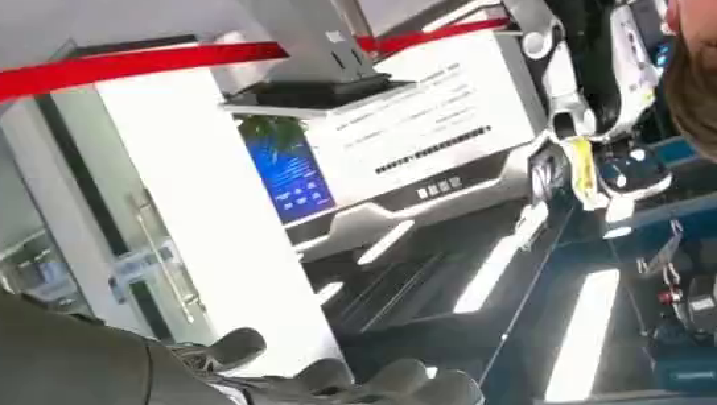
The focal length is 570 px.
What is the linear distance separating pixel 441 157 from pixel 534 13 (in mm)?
5429

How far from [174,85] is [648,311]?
260.9cm

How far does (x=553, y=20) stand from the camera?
1.723m

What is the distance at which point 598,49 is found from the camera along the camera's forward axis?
1.838 metres

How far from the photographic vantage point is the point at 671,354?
6.470ft

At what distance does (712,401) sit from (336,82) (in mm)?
1741

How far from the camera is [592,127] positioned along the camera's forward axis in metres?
1.778

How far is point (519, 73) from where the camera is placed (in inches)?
273.36

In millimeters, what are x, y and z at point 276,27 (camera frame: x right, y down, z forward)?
(-197, -419, 1374)

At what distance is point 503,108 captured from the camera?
23.198 feet

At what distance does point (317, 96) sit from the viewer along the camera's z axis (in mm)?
1305

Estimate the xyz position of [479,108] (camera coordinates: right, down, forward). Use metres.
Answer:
(1.467, -1.134, 7.074)

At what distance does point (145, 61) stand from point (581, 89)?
1307 millimetres

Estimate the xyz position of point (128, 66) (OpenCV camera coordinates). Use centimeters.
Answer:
(-42.8, -25.3, 105.1)

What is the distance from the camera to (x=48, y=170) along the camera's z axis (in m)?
3.108

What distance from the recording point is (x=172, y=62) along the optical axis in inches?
46.20
